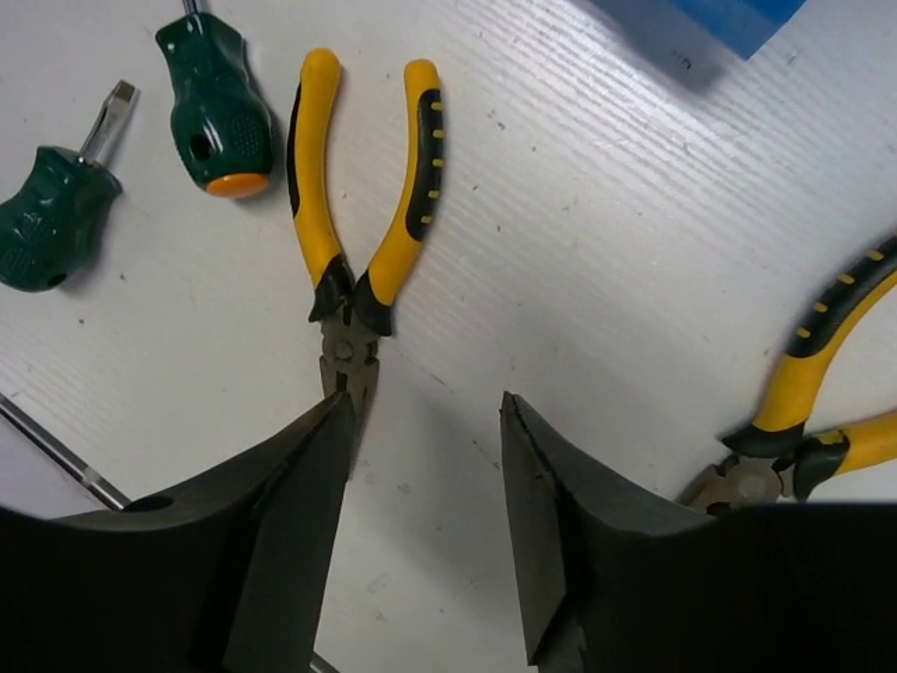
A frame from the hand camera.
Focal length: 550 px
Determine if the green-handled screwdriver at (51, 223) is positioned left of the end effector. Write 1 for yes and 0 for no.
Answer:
1
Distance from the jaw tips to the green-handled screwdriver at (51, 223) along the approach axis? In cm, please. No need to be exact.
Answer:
About 9 cm along the axis.
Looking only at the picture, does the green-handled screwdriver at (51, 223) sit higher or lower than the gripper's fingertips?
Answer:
The green-handled screwdriver at (51, 223) is higher in the picture.
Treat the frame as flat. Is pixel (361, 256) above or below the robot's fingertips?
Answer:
Pixel (361, 256) appears above the robot's fingertips in the frame.
